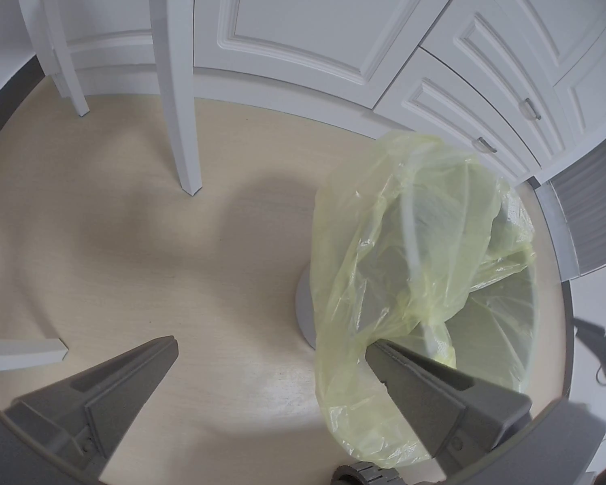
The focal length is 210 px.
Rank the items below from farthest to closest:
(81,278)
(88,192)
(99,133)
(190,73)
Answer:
(99,133) > (88,192) > (81,278) > (190,73)

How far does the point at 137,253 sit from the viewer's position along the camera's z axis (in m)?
0.249

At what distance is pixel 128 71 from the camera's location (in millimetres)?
263

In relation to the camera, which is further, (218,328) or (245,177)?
(245,177)

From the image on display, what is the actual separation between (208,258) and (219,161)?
183 millimetres

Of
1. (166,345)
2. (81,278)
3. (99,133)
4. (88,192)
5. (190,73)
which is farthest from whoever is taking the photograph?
(99,133)

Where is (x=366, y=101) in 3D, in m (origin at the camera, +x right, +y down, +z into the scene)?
(0.152, -0.317, 0.416)

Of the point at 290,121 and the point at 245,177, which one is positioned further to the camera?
the point at 290,121

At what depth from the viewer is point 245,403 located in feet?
0.793

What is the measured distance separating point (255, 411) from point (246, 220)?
0.958 feet

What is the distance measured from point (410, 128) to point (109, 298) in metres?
0.726

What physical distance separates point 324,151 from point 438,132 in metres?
0.339

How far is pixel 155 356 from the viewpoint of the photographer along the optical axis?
0.218ft

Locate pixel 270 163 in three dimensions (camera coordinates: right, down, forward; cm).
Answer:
(-6.0, -15.3, 38.7)

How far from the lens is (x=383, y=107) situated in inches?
16.91

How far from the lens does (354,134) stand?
20.35 inches

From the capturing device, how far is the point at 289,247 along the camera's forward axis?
1.126ft

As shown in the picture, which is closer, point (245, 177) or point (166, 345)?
point (166, 345)

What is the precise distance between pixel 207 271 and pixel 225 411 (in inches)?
7.99

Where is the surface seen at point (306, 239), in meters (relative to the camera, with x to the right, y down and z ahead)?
(0.006, -0.005, 0.359)

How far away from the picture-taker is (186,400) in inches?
8.44

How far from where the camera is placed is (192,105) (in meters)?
0.174

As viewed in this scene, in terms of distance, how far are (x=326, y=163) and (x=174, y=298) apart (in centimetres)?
38.7
